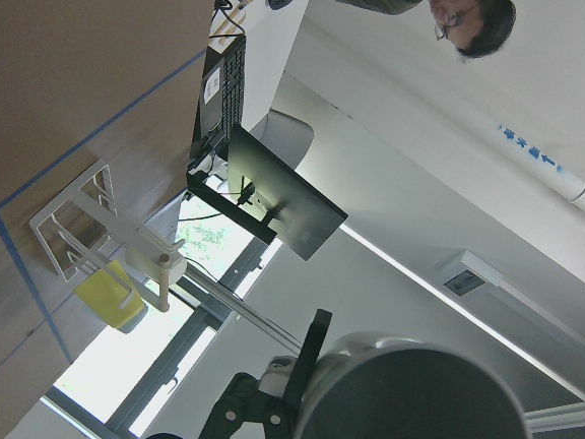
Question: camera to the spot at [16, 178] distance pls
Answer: About 0.53 metres from the camera.

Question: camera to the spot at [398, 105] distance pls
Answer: About 2.46 metres from the camera.

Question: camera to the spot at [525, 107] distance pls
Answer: About 2.58 metres from the camera.

